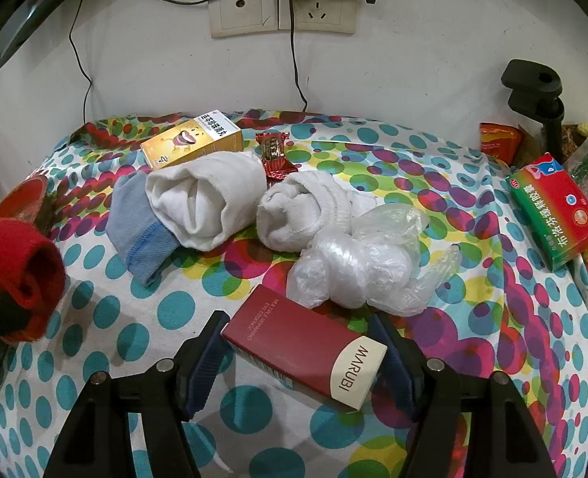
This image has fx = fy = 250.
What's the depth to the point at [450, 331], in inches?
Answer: Depth: 4.4 inches.
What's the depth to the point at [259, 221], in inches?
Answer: Depth: 5.5 inches.
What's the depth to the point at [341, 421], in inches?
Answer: Depth: 3.5 inches.
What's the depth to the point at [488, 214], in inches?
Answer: Depth: 6.0 inches.
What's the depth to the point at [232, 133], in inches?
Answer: Depth: 7.8 inches.
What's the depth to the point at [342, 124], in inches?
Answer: Depth: 9.9 inches.
